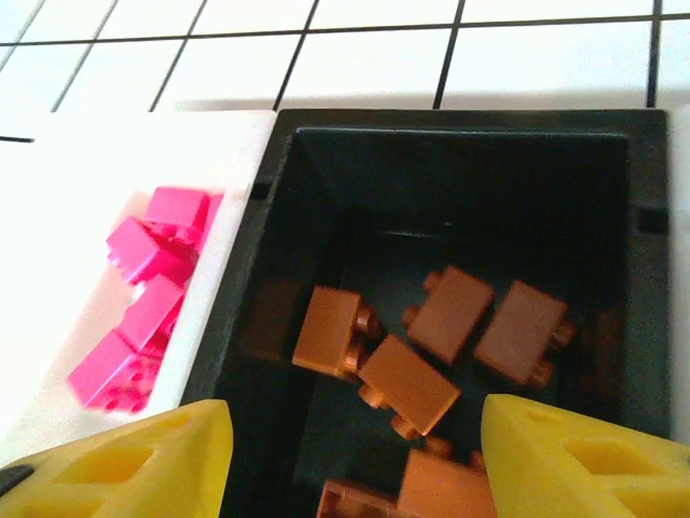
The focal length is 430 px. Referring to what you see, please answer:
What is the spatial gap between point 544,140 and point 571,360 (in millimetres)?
74

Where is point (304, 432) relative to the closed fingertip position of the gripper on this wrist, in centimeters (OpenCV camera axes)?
(-1.9, 3.8, 9.1)

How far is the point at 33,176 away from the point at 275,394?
143 mm

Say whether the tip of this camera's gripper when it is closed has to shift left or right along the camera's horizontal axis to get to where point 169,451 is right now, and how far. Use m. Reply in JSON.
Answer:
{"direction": "left", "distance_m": 0.030}

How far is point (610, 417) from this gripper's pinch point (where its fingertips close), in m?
0.061

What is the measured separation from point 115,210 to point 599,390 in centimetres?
22.9

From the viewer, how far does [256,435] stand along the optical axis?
0.147m

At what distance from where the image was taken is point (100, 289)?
0.223 meters

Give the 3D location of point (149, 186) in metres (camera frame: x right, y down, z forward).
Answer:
(-0.103, -0.041, 0.223)

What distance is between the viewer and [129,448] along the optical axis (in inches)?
2.77

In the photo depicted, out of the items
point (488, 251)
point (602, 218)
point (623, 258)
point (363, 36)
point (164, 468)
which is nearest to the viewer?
point (164, 468)

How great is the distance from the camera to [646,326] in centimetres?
9.8

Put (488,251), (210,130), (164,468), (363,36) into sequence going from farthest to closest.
1. (363,36)
2. (488,251)
3. (210,130)
4. (164,468)

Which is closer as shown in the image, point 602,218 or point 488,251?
point 602,218

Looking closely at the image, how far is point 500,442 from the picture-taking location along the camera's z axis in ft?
0.269

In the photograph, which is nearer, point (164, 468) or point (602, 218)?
point (164, 468)

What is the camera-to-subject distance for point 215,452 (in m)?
0.084

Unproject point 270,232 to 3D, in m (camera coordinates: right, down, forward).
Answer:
(-0.025, -0.010, 0.141)

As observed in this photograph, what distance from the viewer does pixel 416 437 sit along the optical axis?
0.556 ft

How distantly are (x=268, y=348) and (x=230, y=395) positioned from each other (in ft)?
0.077

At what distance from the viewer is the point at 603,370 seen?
11.1 cm

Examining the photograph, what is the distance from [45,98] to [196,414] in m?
0.375

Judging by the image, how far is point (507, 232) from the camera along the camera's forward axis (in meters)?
0.178

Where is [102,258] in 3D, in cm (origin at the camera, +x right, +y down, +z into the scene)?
(-12.7, -0.3, 22.1)

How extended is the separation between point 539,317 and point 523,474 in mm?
85

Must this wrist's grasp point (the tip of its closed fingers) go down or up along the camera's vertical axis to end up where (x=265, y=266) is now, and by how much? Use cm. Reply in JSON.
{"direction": "up", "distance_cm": 3.4}

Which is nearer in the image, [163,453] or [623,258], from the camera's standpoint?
[163,453]
